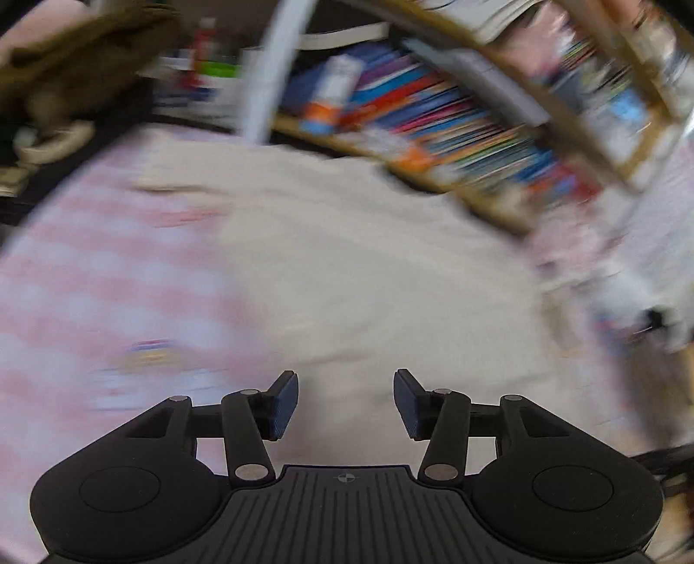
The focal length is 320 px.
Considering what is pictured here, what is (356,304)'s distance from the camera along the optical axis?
299 mm

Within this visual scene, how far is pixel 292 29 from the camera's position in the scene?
0.35 meters

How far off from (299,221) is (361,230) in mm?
79

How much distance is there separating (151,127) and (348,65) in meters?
0.33

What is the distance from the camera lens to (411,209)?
509 millimetres

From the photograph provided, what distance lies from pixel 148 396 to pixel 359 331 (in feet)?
0.58

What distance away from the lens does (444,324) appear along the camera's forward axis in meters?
0.33

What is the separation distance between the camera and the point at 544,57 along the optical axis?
0.39m

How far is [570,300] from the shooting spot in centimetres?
57.4

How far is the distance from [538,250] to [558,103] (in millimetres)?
331

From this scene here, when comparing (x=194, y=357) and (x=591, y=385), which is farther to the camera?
(x=591, y=385)

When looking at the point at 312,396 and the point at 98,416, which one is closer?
the point at 98,416

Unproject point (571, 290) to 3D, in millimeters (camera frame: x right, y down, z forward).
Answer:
(521, -19, 626)

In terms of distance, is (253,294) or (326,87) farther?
(326,87)

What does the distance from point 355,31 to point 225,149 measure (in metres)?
0.29

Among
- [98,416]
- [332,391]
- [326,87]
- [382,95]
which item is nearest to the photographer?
[98,416]

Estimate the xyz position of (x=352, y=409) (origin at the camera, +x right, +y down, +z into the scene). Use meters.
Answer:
(0.004, 0.079, 0.222)

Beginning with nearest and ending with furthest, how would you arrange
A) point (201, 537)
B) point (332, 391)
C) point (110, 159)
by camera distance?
point (201, 537) < point (332, 391) < point (110, 159)

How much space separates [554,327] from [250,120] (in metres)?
0.60

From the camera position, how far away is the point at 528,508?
4.4cm

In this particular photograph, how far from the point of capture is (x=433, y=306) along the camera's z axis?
0.34m

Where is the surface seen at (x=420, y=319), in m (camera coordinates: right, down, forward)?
(0.073, 0.021, 0.321)

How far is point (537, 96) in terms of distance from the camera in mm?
458
